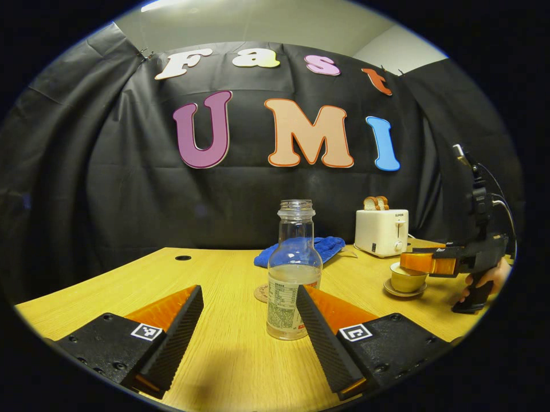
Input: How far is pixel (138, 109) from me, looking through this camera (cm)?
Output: 51.0 centimeters.
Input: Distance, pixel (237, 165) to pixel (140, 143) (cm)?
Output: 41.9 centimeters.
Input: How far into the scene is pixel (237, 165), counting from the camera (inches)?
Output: 23.3 inches.
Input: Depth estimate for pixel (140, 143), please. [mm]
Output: 536 millimeters.
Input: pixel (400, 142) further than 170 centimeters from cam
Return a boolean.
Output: False
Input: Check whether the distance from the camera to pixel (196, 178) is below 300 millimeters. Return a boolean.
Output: False
